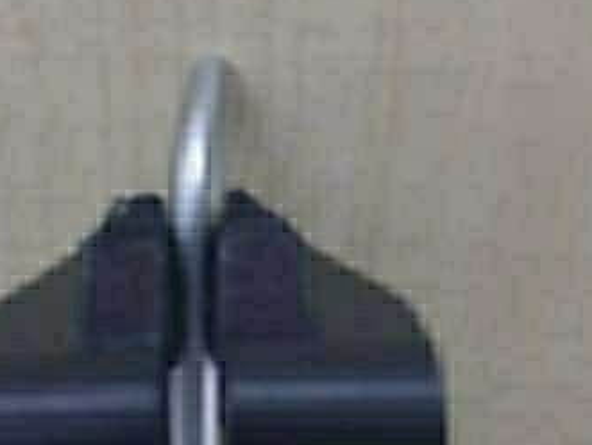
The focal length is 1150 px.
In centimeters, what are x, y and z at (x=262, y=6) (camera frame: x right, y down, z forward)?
(-0.6, -4.0, 21.1)

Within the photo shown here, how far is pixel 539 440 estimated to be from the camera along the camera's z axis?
0.868 ft

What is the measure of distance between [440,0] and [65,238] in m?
0.093

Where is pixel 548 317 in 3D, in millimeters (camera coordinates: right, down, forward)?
(53, 20, 245)

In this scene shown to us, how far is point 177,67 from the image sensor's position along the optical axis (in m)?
0.218

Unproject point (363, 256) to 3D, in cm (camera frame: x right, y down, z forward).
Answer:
(1.4, 0.7, 23.9)

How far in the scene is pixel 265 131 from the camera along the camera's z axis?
22.4 centimetres

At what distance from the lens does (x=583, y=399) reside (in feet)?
0.845

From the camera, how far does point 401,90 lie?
0.716ft

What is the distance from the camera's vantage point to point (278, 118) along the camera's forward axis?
0.223m

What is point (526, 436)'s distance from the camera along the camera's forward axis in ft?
0.866

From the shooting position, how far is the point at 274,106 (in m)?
0.221

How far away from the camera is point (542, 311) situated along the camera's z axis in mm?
245
